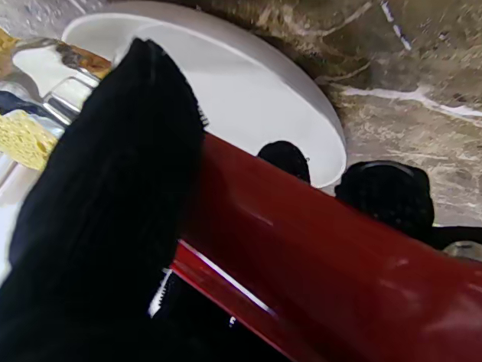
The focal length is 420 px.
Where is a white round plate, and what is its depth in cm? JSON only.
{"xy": [265, 105], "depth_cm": 33.0}
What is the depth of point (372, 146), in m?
0.376
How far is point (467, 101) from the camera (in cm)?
27.2
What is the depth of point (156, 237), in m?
0.070
